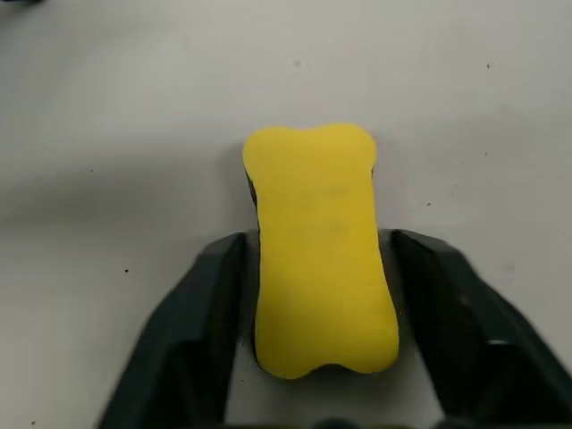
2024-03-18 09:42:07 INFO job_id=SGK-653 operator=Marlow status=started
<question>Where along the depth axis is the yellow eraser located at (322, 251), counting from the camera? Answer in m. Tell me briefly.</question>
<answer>Estimated at 0.09 meters.</answer>
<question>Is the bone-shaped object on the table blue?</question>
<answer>No, the bone-shaped object is yellow.</answer>
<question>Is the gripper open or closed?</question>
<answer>The gripper is open, with its fingers apart.</answer>
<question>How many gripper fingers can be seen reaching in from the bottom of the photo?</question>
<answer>Two gripper fingers can be seen.</answer>
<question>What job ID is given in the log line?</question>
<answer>SGK-653</answer>
